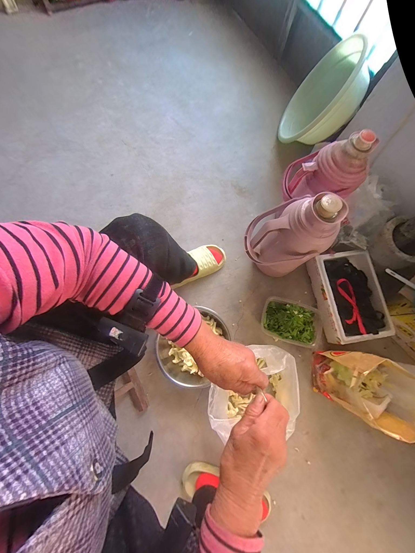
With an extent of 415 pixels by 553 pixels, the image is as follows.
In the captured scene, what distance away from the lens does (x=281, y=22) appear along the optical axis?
0.943 metres

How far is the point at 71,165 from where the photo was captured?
886 millimetres

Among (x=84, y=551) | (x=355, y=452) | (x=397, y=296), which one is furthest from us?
(x=397, y=296)

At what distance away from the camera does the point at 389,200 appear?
0.726m

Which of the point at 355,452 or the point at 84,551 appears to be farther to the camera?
the point at 355,452

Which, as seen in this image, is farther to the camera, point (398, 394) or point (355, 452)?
point (355, 452)

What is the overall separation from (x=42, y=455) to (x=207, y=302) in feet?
2.141

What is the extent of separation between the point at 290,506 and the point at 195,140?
4.486 ft

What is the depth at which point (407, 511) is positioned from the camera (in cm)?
64.1

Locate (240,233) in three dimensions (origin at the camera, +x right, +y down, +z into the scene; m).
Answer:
(0.131, -0.173, 0.831)

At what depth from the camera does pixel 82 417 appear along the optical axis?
0.197 m

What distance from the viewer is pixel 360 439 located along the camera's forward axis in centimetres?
68.5

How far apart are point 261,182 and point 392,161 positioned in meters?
0.443

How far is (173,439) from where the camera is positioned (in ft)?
2.195

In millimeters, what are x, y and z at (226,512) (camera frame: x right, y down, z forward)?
(22, 275, 243)

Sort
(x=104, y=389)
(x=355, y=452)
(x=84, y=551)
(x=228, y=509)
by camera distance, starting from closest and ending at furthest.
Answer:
(x=84, y=551) → (x=228, y=509) → (x=104, y=389) → (x=355, y=452)

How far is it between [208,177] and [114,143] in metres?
0.437

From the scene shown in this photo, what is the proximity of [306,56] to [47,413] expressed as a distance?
1.377 m

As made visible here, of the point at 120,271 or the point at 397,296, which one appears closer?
the point at 120,271

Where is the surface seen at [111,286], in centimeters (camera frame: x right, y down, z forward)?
(-12.3, 1.2, 26.8)

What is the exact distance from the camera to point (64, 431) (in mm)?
172

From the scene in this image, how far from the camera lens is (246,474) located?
10.09 inches

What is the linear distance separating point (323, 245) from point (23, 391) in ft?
1.905
